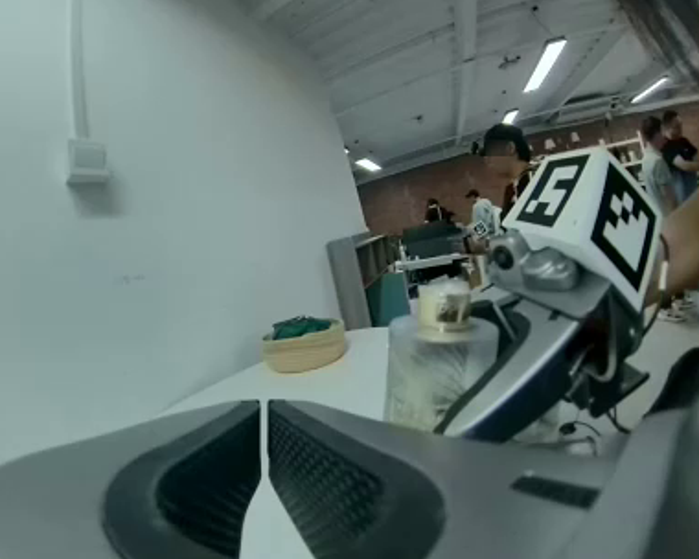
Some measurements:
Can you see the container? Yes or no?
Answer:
Yes
